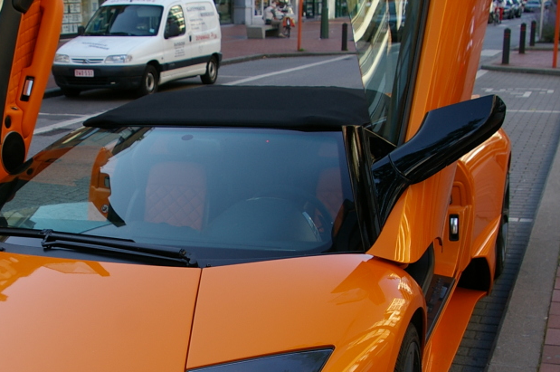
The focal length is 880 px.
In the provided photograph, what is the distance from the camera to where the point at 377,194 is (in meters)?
3.16

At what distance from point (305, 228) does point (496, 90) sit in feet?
49.3

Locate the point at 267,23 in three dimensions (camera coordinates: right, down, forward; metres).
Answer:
(-0.62, -7.08, 39.33)

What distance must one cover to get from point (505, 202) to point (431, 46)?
2.26 metres

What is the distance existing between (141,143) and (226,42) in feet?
101

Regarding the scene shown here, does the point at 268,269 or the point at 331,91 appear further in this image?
the point at 331,91

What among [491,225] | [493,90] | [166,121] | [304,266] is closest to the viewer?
[304,266]

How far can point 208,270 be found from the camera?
8.67 feet

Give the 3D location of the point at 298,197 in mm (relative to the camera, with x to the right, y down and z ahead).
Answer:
(59, 42, 3064)

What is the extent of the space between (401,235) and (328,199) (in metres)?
0.27

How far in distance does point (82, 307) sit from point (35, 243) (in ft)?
1.75

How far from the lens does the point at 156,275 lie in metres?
2.60

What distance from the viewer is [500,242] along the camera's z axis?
18.1ft

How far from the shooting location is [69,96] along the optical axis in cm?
1716

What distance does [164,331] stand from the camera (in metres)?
2.34

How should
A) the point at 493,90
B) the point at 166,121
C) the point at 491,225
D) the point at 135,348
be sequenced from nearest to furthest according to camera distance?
the point at 135,348 → the point at 166,121 → the point at 491,225 → the point at 493,90

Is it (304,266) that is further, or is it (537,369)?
(537,369)

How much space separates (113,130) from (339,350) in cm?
164

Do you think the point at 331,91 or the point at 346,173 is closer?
the point at 346,173

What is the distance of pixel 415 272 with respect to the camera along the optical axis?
3157mm

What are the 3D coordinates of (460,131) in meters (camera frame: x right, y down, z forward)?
(0.59, -0.18, 3.05)

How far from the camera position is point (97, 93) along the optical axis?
17.6 m

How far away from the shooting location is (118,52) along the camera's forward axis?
52.6 ft
